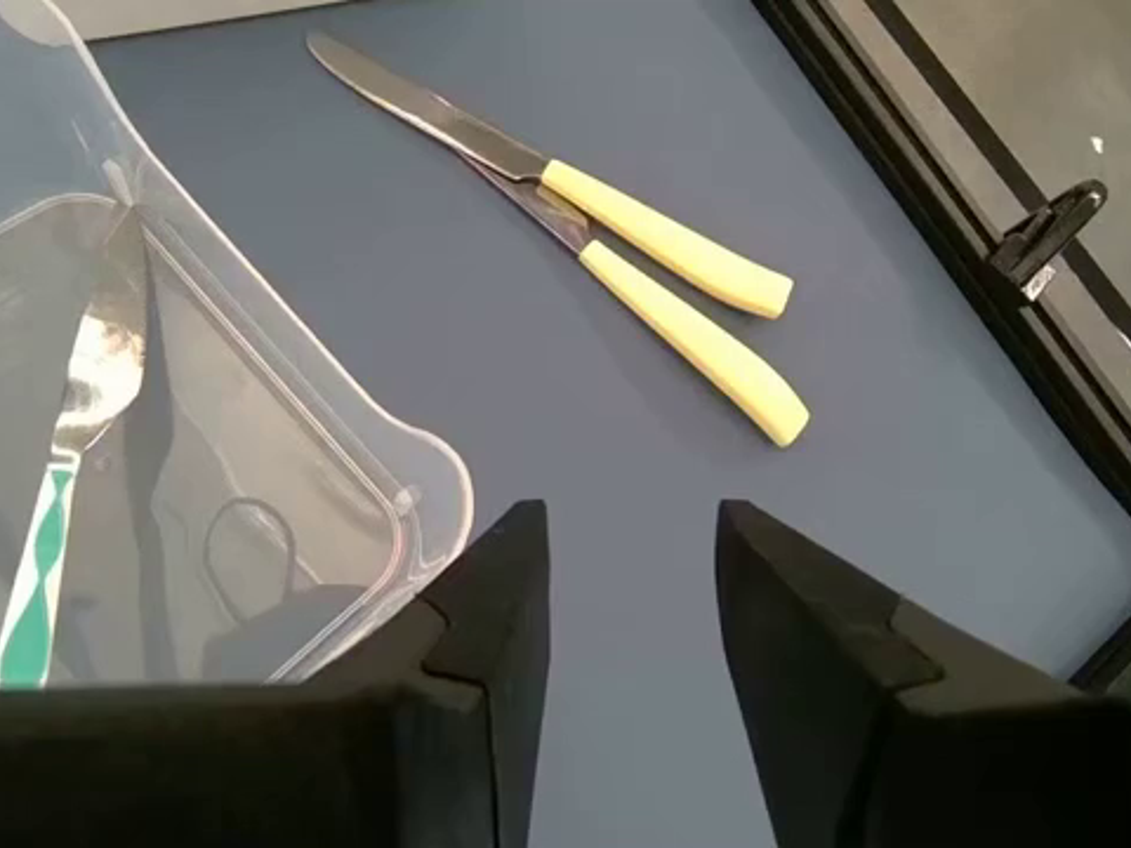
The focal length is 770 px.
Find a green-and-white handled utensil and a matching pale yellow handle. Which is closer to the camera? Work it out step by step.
Green-and-white handled utensil: at (107, 354), depth: about 25.1 cm
Matching pale yellow handle: at (705, 262), depth: about 30.7 cm
Comparison: 25.1 < 30.7
Closer to the camera: green-and-white handled utensil
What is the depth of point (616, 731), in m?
0.256
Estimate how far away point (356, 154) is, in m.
0.295
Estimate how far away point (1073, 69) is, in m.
1.700
